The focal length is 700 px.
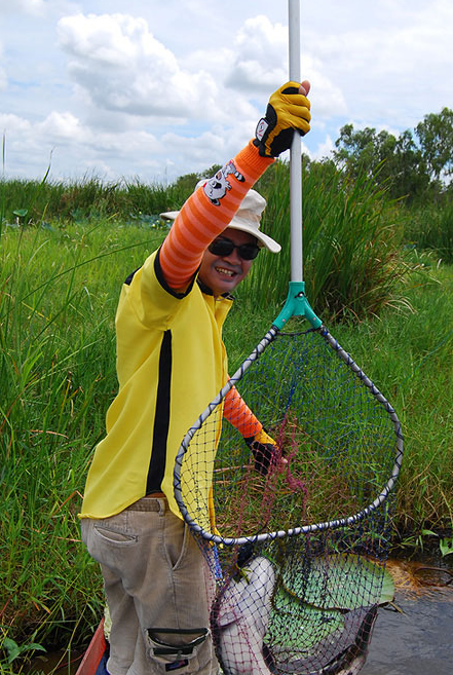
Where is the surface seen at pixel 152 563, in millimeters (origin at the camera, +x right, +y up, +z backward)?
(-177, -543, -1710)

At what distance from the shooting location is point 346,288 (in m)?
5.49

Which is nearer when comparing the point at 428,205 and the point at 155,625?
the point at 155,625

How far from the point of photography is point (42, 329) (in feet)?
10.6

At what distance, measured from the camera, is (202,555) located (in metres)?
1.73

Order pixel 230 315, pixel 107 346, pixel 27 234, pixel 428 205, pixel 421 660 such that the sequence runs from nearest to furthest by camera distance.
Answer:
pixel 421 660, pixel 107 346, pixel 230 315, pixel 27 234, pixel 428 205

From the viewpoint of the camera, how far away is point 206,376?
1778 mm

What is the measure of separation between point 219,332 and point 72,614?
149 centimetres

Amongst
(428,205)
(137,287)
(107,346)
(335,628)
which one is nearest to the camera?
(137,287)

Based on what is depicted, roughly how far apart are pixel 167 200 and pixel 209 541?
9.05 meters

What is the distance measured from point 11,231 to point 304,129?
5297mm

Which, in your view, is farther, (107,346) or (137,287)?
(107,346)

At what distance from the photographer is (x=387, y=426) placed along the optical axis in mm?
3433

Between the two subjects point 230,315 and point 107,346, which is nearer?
point 107,346

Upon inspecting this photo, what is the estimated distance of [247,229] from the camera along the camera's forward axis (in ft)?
5.78

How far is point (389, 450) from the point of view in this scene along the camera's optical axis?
3645mm

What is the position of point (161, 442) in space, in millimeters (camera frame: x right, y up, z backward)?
(-154, -250, -1690)

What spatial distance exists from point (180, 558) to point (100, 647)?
2.85 feet

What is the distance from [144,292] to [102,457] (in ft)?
1.54

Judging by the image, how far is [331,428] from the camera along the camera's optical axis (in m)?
3.33

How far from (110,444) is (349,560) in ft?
5.61

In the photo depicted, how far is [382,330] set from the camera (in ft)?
17.1

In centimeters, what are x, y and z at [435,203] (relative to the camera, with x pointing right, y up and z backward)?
(385, 247, -1276)
